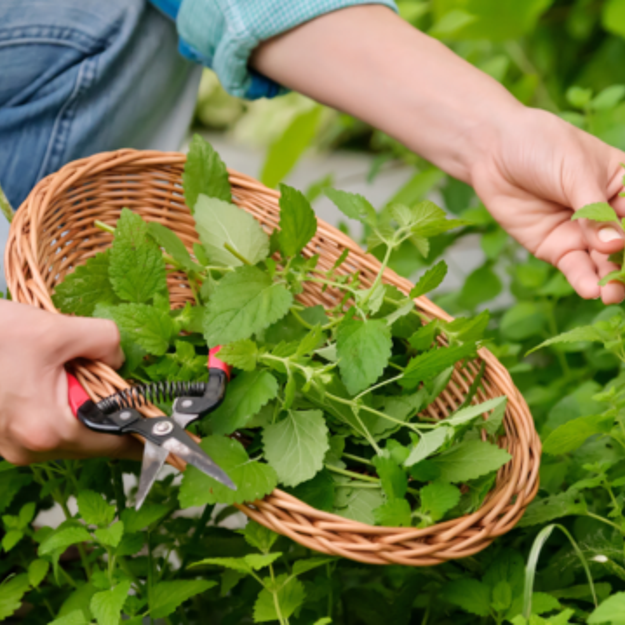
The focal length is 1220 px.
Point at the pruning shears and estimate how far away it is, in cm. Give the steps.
Location: (157, 427)
Opposite edges: (72, 411), (215, 408)
Span in the image = √((215 - 72)² + (411 - 408)²) = 143 px
Physical span ≈ 8.7 cm
Distance from the camera = focal length × physical span / span in the image = 1220 × 8.7 / 143 = 74.2 cm
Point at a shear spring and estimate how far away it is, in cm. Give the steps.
Location: (150, 394)
Opposite edges: (98, 404), (206, 383)
Span in the image = √((206 - 98)² + (404 - 383)²) = 110 px
Physical span ≈ 6.9 cm
Distance from the camera = focal length × physical span / span in the image = 1220 × 6.9 / 110 = 76.5 cm
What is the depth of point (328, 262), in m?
0.984
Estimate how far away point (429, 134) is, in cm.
103.8
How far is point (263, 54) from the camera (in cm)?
109.6
